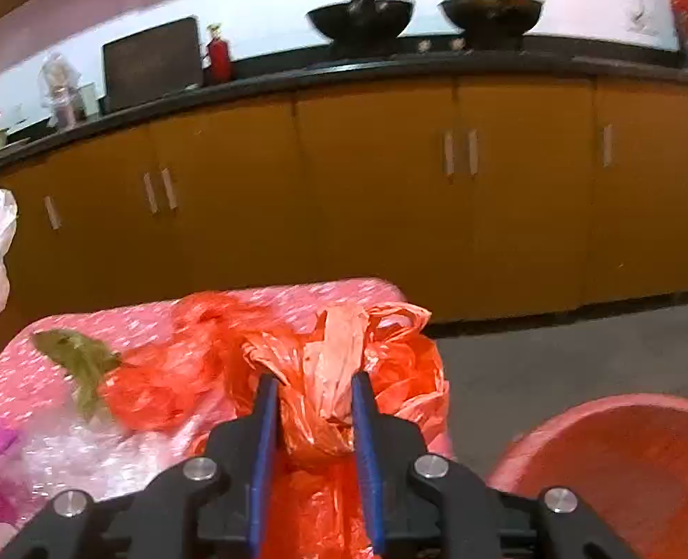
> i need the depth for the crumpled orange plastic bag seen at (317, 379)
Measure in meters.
0.121 meters.
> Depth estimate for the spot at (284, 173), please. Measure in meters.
1.015 meters.
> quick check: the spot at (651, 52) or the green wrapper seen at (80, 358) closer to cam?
The green wrapper seen at (80, 358).
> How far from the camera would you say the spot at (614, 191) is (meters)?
0.983 meters.
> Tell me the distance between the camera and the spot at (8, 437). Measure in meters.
0.259 meters.
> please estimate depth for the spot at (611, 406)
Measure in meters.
0.291 meters.
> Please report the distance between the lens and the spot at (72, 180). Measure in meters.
1.034 meters.
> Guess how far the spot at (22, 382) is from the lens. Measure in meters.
0.404 meters.
